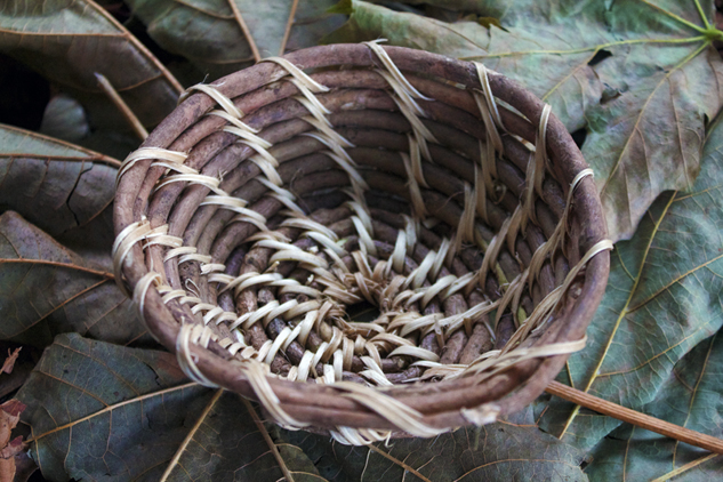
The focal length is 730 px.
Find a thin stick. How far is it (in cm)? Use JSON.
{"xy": [121, 106], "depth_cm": 28.3}
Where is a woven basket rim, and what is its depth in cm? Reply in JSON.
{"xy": [436, 394], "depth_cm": 18.8}
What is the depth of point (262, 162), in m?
0.271
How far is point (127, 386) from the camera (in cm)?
24.4
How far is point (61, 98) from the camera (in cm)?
29.9
